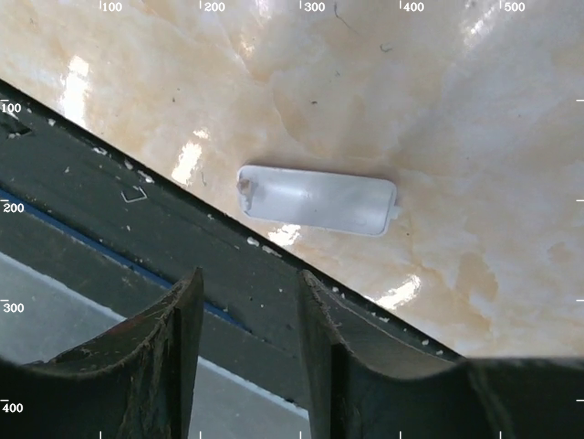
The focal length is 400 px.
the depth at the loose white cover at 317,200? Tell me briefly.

The estimated depth of the loose white cover at 317,200 from the camera is 0.157 metres.

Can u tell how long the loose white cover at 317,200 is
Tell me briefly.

In real life, the loose white cover at 317,200 is about 0.064 metres long.

